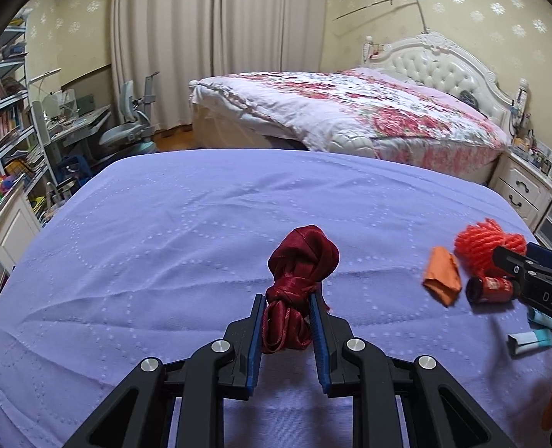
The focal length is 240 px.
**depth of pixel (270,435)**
87 millimeters.

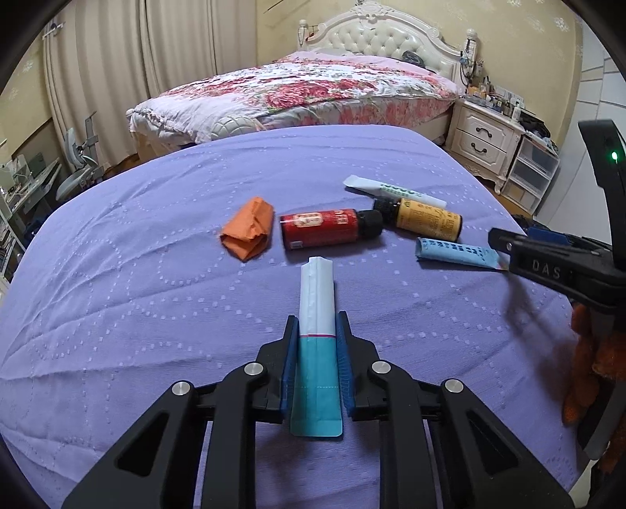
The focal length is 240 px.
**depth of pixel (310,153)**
263 millimeters.

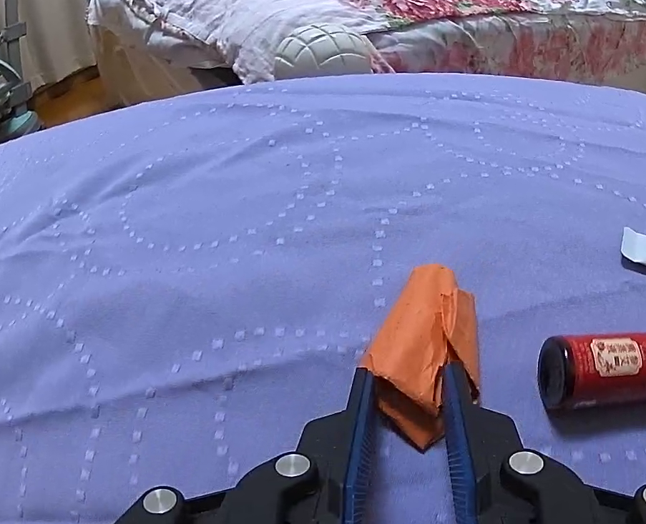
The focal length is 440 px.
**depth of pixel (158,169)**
232 millimeters.

